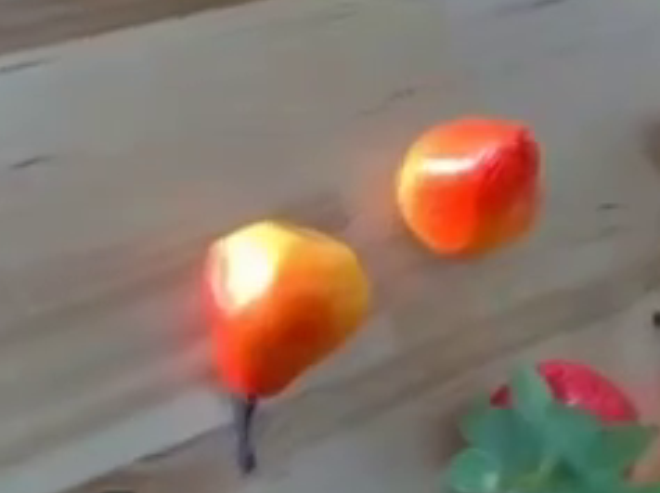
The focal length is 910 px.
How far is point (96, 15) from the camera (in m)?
0.193
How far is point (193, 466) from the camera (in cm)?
18.1
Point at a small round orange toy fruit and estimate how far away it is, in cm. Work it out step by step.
Position in the image: (466, 182)
Edges: (399, 186), (538, 186)
Apparent size = 538 - 399 = 139 px
Physical size ≈ 2.9 cm
Depth = focal length × physical size / apparent size = 910 × 2.9 / 139 = 19.0 cm
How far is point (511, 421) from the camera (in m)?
0.187
